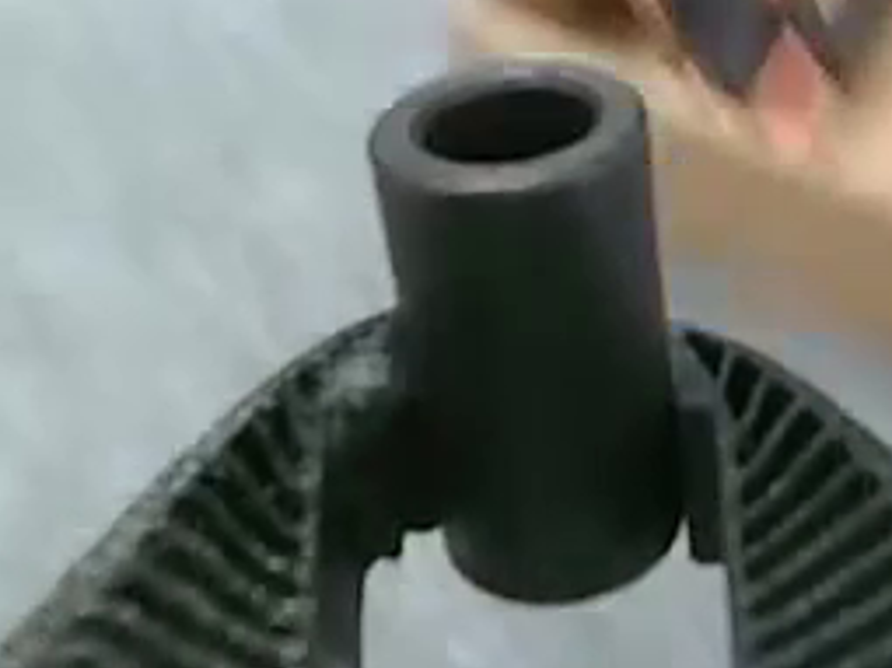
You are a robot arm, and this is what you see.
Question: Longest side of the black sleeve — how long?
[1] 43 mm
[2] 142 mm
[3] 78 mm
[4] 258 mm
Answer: [1]

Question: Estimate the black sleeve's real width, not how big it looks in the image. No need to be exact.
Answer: 21 mm

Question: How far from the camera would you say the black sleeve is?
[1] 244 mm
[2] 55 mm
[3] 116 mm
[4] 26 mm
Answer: [3]

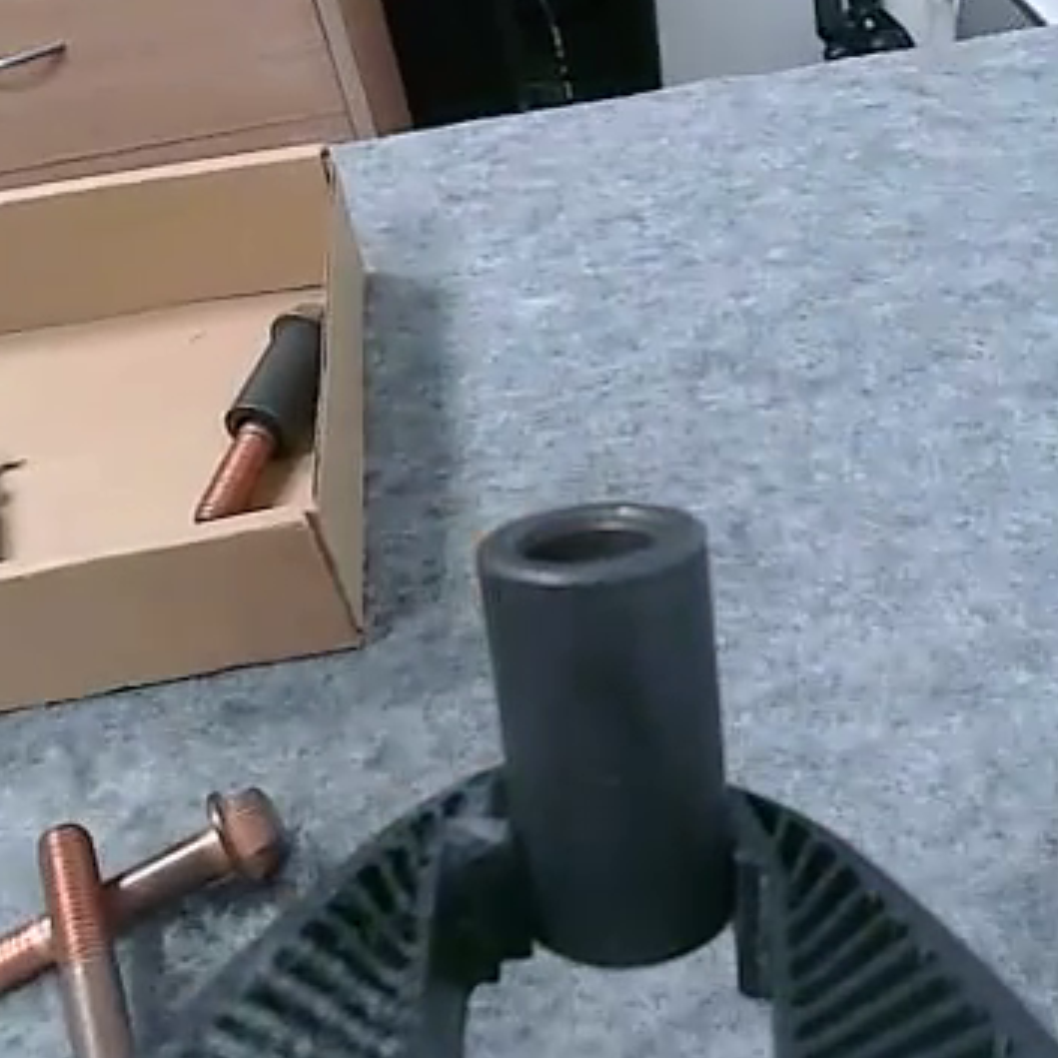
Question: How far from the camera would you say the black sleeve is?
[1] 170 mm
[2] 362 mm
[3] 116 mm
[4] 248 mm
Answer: [3]

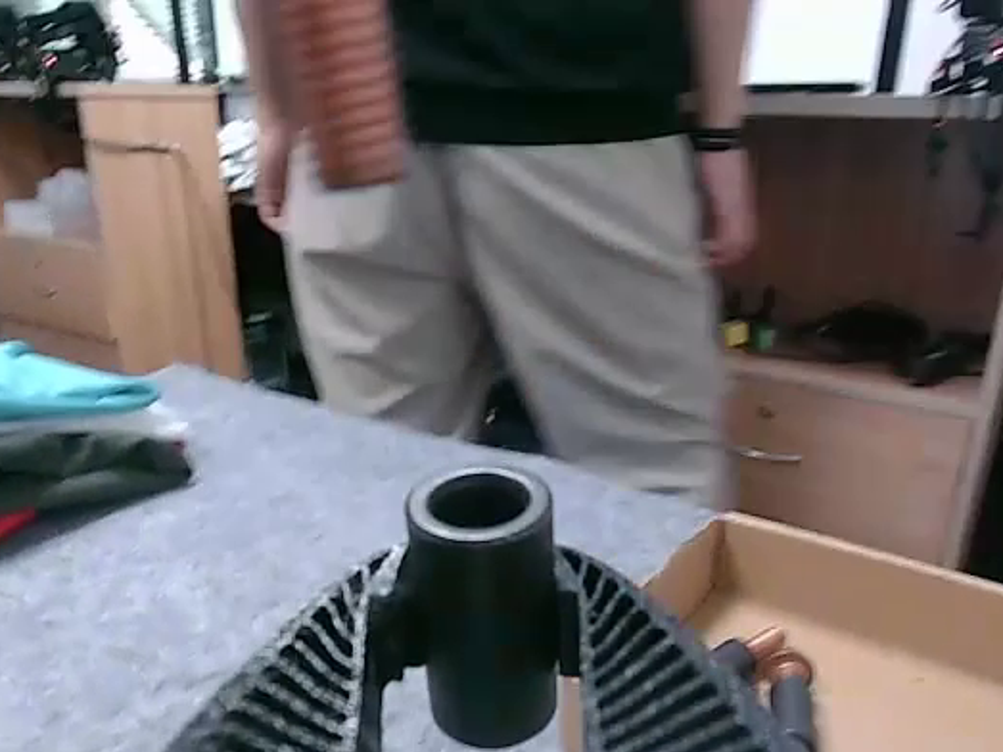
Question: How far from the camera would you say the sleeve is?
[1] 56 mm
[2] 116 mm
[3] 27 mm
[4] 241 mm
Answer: [2]

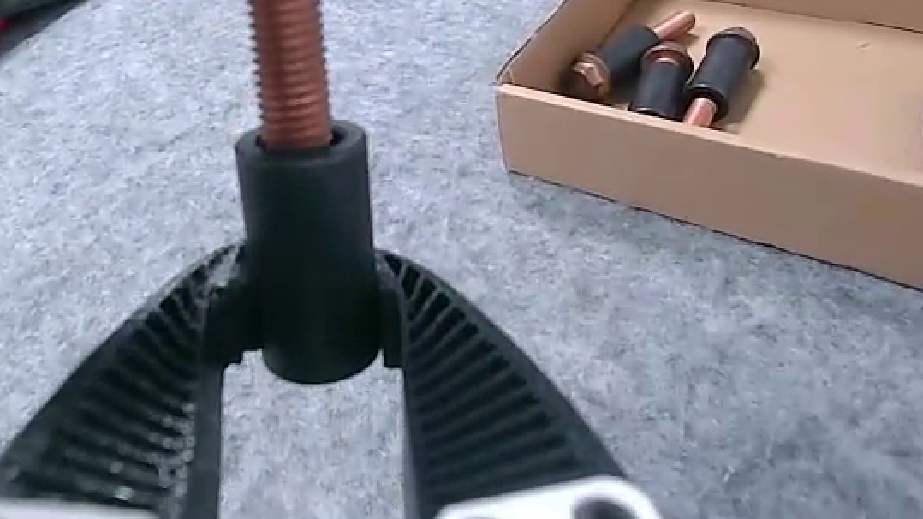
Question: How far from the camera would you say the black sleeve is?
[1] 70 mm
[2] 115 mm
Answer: [2]

